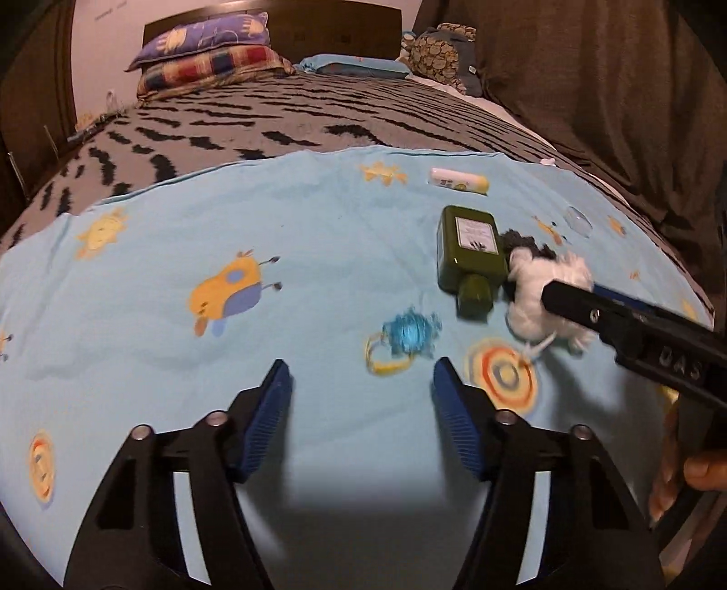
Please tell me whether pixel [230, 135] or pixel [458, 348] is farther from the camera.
Pixel [230, 135]

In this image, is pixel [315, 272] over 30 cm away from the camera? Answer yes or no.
No

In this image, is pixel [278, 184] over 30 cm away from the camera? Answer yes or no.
No

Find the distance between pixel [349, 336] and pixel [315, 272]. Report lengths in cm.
About 4.7 cm

